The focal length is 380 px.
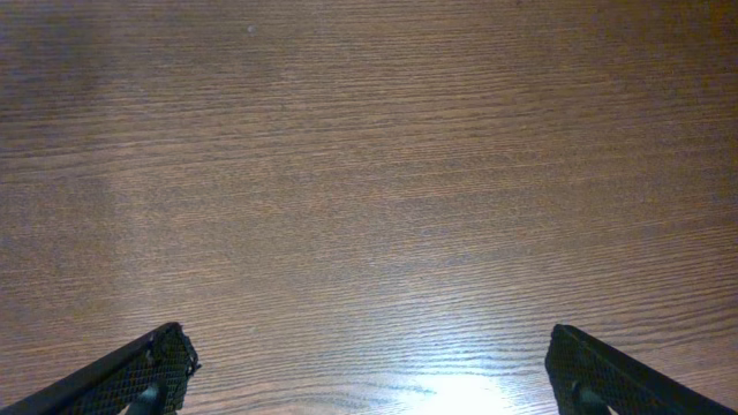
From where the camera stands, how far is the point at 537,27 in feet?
0.883

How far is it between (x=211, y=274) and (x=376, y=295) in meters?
0.106

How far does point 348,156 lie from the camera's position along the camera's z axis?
247 millimetres

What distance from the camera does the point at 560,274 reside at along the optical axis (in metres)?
0.270

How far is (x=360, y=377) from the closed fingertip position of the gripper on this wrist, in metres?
0.171

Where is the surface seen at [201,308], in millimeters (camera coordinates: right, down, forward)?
(-103, 64, 232)

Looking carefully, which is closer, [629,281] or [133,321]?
[133,321]

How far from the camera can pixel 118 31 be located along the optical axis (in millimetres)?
227

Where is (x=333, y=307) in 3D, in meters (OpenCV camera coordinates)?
(-0.021, 0.066, 0.245)

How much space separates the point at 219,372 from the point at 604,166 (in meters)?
0.304

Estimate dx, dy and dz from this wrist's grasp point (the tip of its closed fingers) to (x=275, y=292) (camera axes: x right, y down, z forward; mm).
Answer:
(-58, 20, 144)

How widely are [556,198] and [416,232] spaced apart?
0.352 feet

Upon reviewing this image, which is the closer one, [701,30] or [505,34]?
[505,34]

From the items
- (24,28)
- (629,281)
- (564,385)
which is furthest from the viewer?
(629,281)

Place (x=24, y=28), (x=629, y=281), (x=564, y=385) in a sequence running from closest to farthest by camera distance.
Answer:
(x=564, y=385)
(x=24, y=28)
(x=629, y=281)

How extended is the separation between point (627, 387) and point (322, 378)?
0.682ft

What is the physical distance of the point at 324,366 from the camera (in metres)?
0.244

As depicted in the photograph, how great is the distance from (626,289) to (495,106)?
17.0 cm

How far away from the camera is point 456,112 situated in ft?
0.849

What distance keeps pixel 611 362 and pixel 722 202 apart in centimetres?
32.2

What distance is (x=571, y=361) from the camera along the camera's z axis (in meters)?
0.084

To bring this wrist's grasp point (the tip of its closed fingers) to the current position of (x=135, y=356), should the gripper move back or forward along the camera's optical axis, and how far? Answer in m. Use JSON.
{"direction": "back", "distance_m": 0.021}

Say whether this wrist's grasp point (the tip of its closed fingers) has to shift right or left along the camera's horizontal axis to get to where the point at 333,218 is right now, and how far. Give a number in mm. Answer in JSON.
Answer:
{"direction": "left", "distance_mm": 21}

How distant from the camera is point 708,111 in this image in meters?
0.290

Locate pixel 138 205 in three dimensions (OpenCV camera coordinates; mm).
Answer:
(-139, 0, 227)

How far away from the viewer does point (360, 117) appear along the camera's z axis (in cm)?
24.9
